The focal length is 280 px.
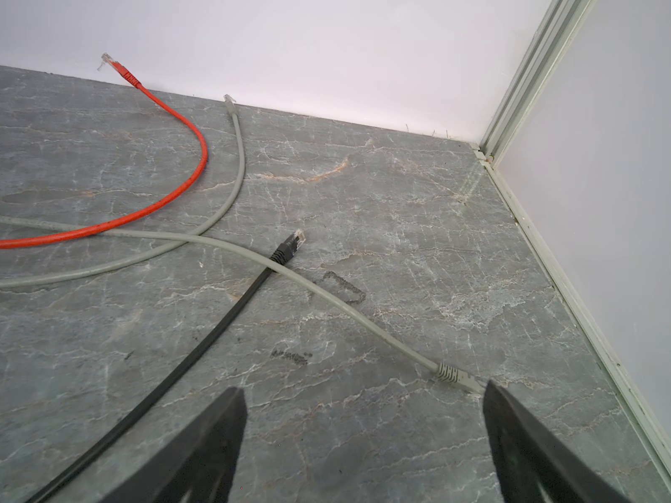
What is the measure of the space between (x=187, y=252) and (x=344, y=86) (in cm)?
33.4

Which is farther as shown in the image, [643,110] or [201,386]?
[643,110]

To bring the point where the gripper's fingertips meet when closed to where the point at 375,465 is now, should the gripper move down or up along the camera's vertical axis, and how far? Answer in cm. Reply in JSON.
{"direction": "down", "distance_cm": 7.6}

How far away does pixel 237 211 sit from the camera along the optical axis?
293 mm

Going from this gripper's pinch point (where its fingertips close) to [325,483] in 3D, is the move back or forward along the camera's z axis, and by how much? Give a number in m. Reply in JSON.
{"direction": "forward", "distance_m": 0.074}

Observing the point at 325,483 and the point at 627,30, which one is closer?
the point at 325,483

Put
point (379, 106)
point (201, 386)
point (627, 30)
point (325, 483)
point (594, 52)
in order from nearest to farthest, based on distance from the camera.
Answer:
point (325, 483) < point (201, 386) < point (627, 30) < point (594, 52) < point (379, 106)

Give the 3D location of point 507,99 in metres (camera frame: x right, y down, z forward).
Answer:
(0.287, -0.238, 0.436)

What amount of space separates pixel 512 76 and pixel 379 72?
0.217 meters

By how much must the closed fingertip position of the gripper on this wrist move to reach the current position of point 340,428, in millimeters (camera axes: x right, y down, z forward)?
(-5, 59, 91)

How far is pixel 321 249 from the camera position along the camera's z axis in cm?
27.5

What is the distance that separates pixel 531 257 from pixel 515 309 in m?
0.081

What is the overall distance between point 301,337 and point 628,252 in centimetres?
35.3

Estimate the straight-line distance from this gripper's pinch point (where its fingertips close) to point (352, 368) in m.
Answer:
0.119

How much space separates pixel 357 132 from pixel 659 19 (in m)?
0.350

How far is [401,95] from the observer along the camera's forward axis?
1.461 ft

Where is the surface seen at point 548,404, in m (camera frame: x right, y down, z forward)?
(0.167, 0.112, 0.208)

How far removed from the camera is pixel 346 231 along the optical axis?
294mm

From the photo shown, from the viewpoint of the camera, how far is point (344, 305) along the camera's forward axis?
22.0 cm

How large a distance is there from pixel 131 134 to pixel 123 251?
17.0 centimetres

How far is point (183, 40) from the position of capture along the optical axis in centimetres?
39.9

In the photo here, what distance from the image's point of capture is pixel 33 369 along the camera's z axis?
192 mm

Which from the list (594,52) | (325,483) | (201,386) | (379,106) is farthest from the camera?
(379,106)

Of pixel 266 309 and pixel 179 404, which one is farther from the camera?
pixel 266 309

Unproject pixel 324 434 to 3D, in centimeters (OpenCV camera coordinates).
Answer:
(-0.6, 10.8, 18.4)

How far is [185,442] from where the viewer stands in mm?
79

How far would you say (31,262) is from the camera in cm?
23.5
